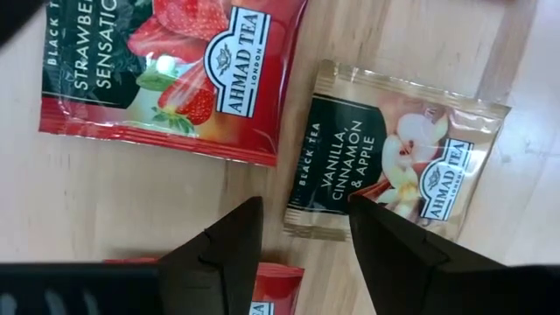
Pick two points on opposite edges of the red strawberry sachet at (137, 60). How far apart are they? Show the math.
Actual size: about 7.3 cm
Edges: (46, 47), (286, 82)
Size in pixels = sqrt((286 - 46)^2 + (82 - 47)^2) = 243 px
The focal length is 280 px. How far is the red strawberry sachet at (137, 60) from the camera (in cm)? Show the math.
Distance from the camera = focal length * actual size / size in pixels = 280 * 7.3 / 243 = 8.4 cm
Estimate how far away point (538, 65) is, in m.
0.116
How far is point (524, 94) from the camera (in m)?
0.119
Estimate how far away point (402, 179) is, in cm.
11.2
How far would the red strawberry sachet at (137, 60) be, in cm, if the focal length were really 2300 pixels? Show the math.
Distance from the camera = focal length * actual size / size in pixels = 2300 * 7.3 / 243 = 69.1 cm
